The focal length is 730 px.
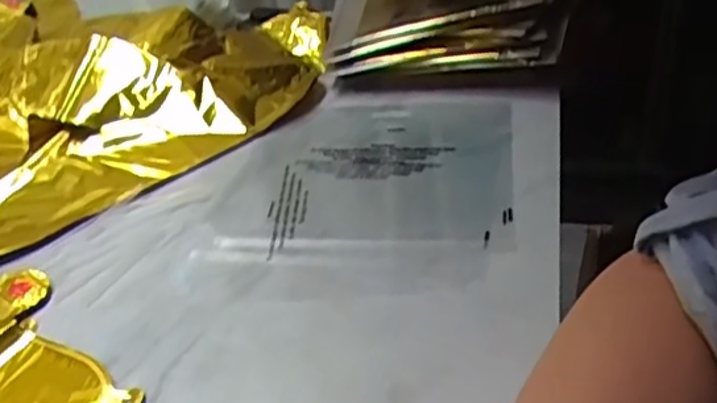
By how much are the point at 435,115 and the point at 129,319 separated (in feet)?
0.991

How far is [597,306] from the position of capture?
12.99 inches

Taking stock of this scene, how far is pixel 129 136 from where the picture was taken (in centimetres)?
63.8

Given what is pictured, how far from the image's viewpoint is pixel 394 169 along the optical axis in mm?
560

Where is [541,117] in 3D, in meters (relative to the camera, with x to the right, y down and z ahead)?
(0.146, -0.067, 0.589)

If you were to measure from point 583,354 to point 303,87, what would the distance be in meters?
0.422

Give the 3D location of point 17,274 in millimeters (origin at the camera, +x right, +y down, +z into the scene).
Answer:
(-226, 49, 488)

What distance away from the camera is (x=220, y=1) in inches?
32.70

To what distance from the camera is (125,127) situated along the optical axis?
638mm

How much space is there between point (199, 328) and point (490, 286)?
17.7cm

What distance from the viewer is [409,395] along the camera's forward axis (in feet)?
1.249

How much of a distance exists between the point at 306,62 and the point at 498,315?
39.7cm

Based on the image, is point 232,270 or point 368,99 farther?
point 368,99

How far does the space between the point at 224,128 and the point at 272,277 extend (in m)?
0.218

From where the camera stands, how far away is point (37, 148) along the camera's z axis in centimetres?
63.8

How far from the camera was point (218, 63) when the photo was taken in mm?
681

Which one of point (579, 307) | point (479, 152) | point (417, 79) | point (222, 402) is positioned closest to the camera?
point (579, 307)

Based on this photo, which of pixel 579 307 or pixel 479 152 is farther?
pixel 479 152

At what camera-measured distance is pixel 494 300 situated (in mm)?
425

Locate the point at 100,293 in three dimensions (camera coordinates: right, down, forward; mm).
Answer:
(-166, 59, 472)

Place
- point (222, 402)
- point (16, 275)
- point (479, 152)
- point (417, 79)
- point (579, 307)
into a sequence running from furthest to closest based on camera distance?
1. point (417, 79)
2. point (479, 152)
3. point (16, 275)
4. point (222, 402)
5. point (579, 307)

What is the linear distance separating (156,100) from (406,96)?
22.4cm

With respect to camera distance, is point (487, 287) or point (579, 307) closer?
point (579, 307)
